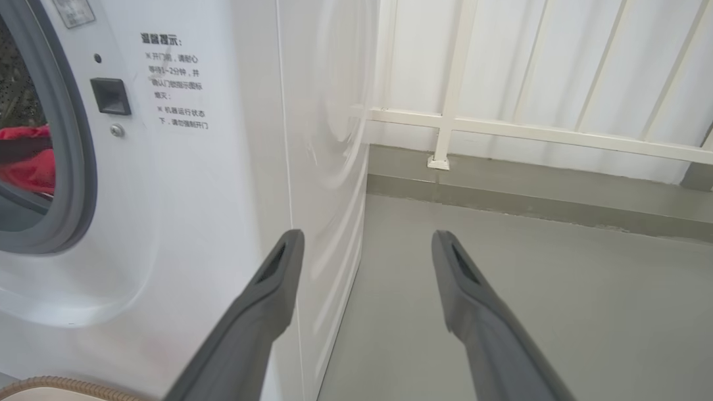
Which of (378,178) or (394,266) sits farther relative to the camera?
(378,178)

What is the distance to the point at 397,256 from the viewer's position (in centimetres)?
84.0

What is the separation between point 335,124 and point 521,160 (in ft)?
3.608

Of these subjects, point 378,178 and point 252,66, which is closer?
point 252,66

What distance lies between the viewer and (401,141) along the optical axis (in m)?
1.242

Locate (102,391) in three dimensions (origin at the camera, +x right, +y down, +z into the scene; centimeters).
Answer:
(-30.3, 22.7, 36.1)

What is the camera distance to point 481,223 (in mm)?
1015

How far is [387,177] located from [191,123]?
93.3 cm

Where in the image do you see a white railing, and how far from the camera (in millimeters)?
(562,134), 1058 millimeters

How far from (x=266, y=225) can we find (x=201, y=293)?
8.8 centimetres

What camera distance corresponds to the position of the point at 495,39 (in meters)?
1.077

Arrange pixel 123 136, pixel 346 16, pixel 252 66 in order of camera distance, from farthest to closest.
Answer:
pixel 346 16
pixel 123 136
pixel 252 66

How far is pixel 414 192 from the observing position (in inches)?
43.24

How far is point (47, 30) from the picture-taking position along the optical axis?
19.6 cm

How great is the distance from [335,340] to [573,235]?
0.818 m

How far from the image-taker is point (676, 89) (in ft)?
3.299

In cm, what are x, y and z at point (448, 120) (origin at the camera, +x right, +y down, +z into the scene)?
(30.2, -26.3, 108.1)

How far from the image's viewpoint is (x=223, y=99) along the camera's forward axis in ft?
0.565
